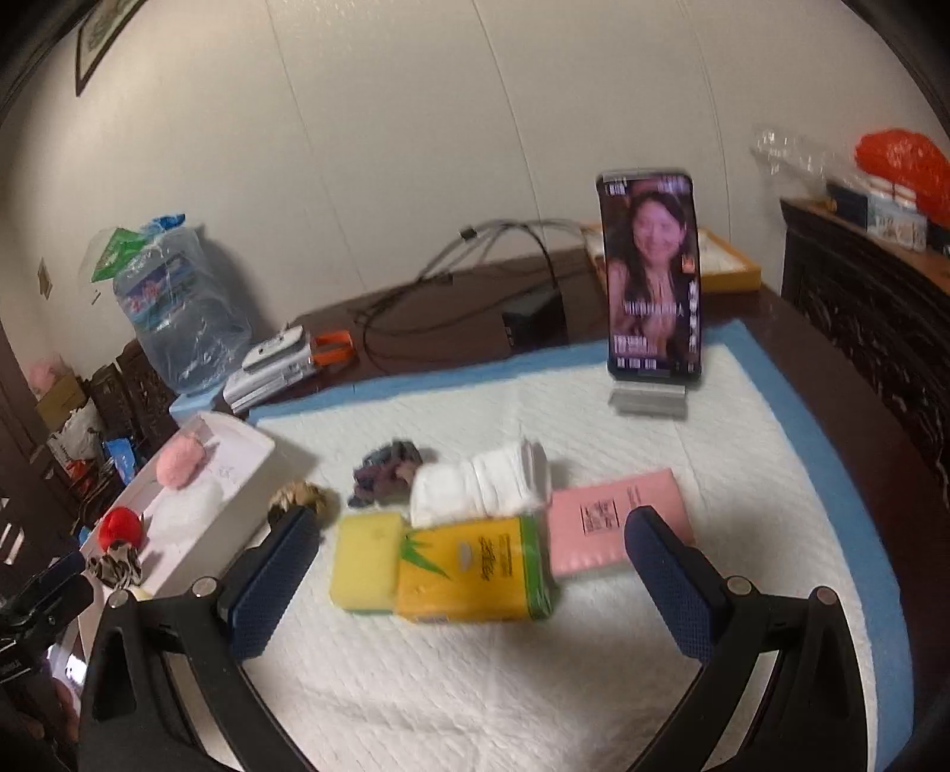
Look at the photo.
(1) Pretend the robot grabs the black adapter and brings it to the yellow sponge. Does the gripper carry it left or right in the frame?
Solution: left
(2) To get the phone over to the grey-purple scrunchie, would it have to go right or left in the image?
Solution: left
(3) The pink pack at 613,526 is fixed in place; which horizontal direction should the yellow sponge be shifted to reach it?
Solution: right
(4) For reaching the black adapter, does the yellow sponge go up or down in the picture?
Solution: up
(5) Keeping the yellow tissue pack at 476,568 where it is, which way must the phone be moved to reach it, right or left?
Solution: left
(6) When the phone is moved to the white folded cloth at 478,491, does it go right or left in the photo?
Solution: left
